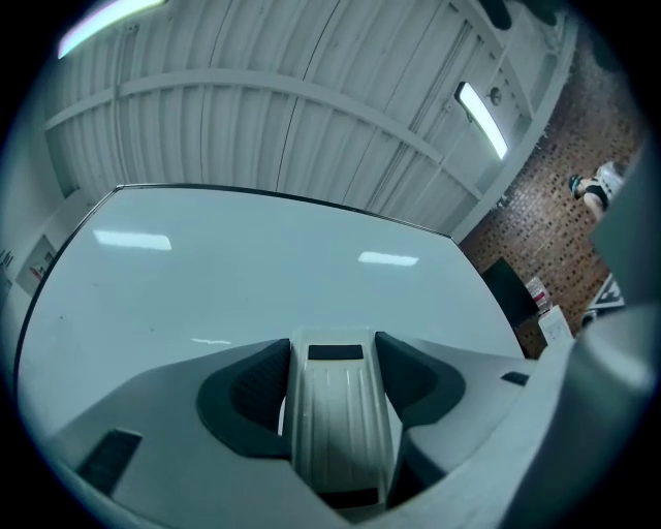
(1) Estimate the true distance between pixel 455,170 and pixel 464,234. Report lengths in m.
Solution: 1.141
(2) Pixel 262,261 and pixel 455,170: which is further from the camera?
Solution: pixel 455,170
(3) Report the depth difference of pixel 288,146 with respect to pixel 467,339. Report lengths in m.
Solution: 0.894
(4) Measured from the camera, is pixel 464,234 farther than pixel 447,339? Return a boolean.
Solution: true
